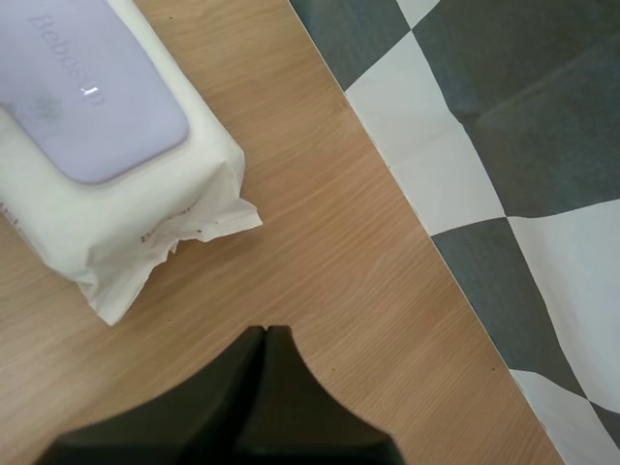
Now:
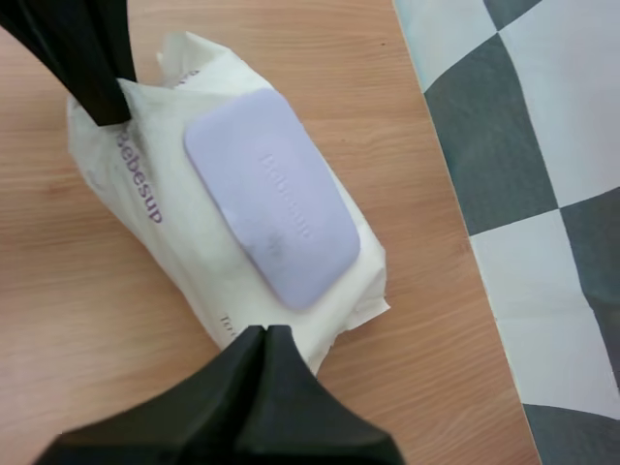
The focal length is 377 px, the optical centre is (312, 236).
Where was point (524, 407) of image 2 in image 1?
[432, 238]
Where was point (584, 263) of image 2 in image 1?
[445, 80]
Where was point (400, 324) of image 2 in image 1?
[294, 198]
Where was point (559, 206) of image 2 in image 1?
[411, 27]
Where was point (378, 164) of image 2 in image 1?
[222, 37]
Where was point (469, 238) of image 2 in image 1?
[344, 94]
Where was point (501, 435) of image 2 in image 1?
[416, 269]
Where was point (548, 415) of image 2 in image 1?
[451, 237]
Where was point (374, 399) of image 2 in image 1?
[287, 276]
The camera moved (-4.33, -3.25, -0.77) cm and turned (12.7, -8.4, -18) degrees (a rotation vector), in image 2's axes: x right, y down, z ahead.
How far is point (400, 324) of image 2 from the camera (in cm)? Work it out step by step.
Match in image 1: (294, 198)
Lens distortion: small
Corrected for the turn = (294, 198) rotated by (-12.7, 8.4, 18) degrees = (348, 286)
Disparity in x = 348 - 400 = -52 px
Pixels from centre = 348 - 312 = 36 px
Depth = (focal length * move right - pixels from centre * move ahead) / disparity = (377 * (-4.33) - 36 * (-0.77)) / (-52) = (-1632.41 - (-27.72)) / (-52) = -1604.69 / (-52) = 30.9 cm
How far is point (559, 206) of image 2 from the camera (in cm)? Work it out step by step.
Match in image 1: (411, 27)
Lens distortion: small
Corrected for the turn = (411, 27) rotated by (-12.7, 8.4, 18) degrees = (508, 163)
Disparity in x = 508 - 559 = -51 px
Pixels from centre = 508 - 312 = 196 px
Depth = (focal length * move right - pixels from centre * move ahead) / disparity = (377 * (-4.33) - 196 * (-0.77)) / (-51) = (-1632.41 - (-150.92)) / (-51) = -1481.49 / (-51) = 29.0 cm
